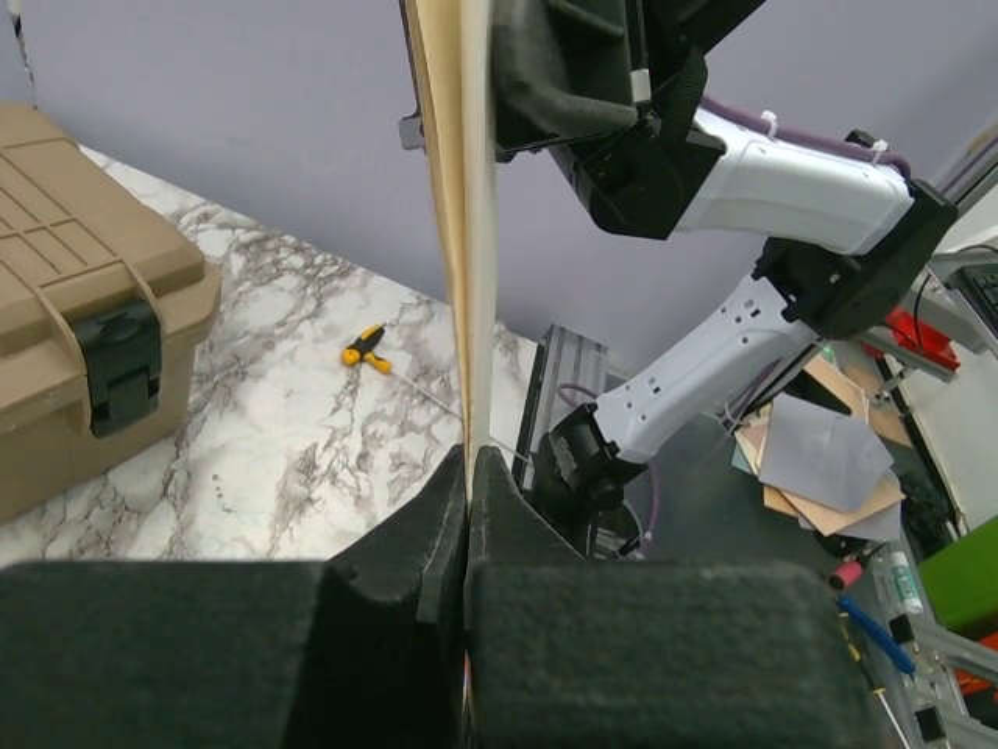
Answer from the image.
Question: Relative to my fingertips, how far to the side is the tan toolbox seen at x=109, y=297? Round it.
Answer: left 25 cm

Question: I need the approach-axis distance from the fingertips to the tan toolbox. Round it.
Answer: about 21 cm

